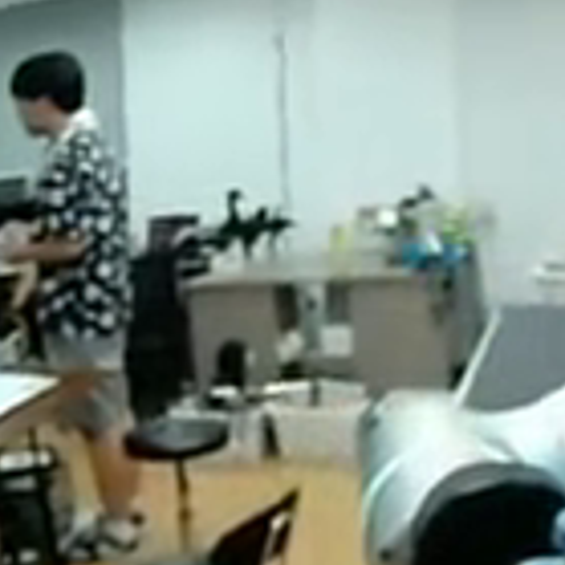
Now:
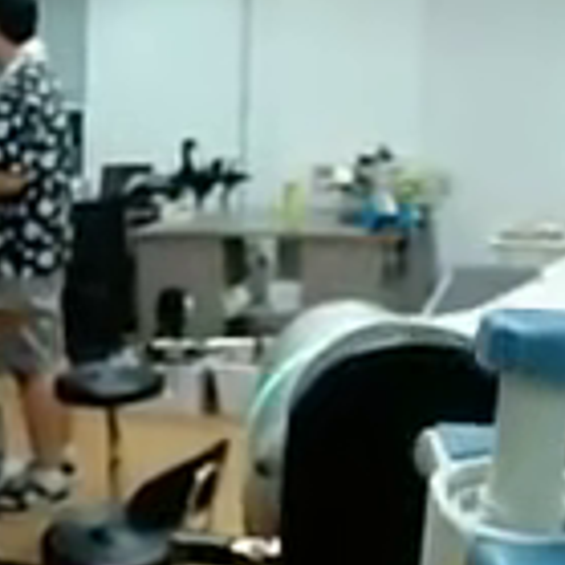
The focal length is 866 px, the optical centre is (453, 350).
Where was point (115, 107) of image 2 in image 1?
[157, 160]
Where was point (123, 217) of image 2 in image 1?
[174, 269]
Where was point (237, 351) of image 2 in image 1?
[294, 395]
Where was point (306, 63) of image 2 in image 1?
[343, 106]
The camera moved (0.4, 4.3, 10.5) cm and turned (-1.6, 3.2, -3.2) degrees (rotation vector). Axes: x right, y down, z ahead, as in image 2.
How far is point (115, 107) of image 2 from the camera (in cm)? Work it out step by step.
In image 1: (157, 160)
Lens distortion: too large to triangulate
Depth by eye ≈ 489.5 cm
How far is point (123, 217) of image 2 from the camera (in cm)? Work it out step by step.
In image 1: (174, 269)
Lens distortion: too large to triangulate
Depth by eye ≈ 384.9 cm
